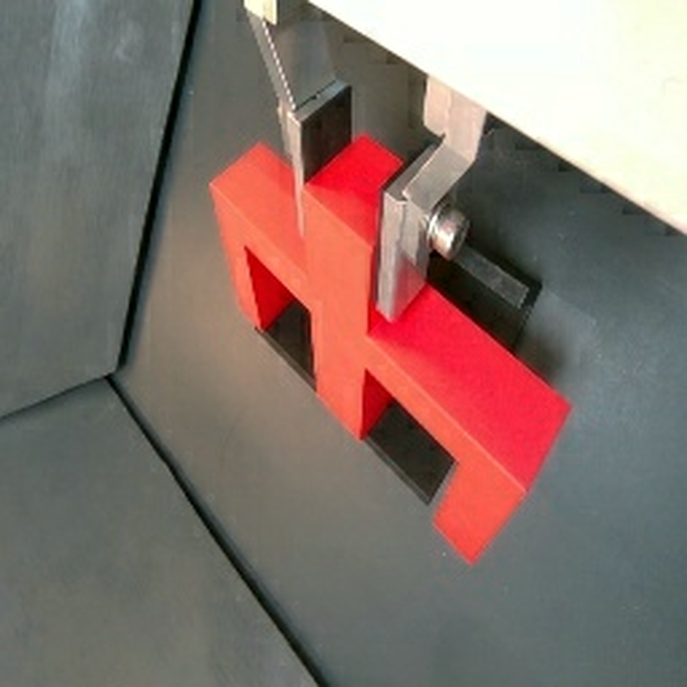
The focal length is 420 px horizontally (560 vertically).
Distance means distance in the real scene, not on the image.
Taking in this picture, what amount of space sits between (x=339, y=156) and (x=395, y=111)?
99 millimetres

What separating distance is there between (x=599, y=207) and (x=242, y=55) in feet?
0.73

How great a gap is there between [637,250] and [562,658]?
0.485 feet

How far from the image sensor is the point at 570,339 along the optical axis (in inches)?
7.45

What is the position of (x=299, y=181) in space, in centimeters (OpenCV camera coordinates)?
(-1.2, -4.0, 14.0)

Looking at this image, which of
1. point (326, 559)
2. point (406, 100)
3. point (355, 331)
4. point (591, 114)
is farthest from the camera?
point (326, 559)

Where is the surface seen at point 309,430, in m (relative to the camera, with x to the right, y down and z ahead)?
(-0.017, 0.043, 0.270)

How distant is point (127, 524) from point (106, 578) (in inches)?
1.21

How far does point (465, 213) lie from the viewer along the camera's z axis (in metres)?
0.21

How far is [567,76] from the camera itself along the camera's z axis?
2.49 inches

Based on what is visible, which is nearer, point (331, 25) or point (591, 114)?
point (591, 114)

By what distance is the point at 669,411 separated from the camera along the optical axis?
0.564 feet

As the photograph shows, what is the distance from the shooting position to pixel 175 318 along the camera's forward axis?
0.33 meters

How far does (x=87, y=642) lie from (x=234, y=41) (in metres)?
0.33

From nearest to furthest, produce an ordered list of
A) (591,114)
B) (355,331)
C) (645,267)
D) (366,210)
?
(591,114) → (366,210) → (355,331) → (645,267)

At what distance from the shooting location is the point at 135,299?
358 millimetres

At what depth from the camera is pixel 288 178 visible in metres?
0.18

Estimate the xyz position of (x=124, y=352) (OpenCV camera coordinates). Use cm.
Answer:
(-18.9, 0.7, 37.2)

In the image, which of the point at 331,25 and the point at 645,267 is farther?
the point at 331,25

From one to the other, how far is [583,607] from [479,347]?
124mm

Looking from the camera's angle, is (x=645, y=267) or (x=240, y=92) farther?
(x=240, y=92)

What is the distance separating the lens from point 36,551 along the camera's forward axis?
1.057ft

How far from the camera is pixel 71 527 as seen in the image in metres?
0.33
